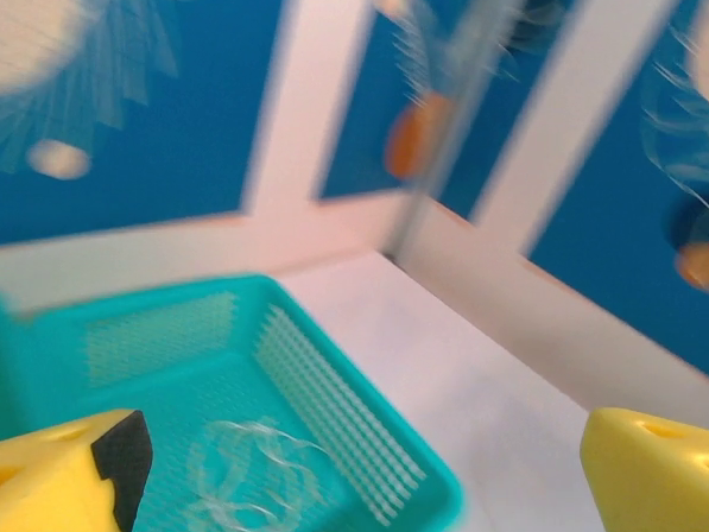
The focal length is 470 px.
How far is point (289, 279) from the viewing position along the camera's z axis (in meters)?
0.77

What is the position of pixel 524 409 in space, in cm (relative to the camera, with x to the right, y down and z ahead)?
(24.7, 20.8, 67.7)

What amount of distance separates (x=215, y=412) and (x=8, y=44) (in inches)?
15.00

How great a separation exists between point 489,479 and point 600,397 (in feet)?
1.08

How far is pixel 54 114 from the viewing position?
407 millimetres

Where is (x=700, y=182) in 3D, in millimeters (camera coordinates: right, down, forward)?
(471, -114, 625)

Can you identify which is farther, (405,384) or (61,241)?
(405,384)

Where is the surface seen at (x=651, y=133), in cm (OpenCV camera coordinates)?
(42.2, -18.8, 65.3)

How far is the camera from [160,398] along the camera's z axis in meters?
0.50

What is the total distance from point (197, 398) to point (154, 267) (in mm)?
176

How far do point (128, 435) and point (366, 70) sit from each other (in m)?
0.63

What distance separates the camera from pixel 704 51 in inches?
23.44

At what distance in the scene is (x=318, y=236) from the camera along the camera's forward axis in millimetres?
785

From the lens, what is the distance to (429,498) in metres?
0.42

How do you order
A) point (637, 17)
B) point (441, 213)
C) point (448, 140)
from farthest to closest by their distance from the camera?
point (441, 213) → point (448, 140) → point (637, 17)

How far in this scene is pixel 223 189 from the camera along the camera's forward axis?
0.59 metres

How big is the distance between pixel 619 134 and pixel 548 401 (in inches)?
16.28

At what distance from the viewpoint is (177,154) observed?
51.4 centimetres

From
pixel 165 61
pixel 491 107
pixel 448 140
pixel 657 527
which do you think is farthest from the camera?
pixel 448 140

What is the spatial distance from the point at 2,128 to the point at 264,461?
38.4 cm

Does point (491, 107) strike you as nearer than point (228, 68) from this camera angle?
No

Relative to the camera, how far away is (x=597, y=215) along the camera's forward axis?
0.72m

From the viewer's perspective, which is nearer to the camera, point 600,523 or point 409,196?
point 600,523
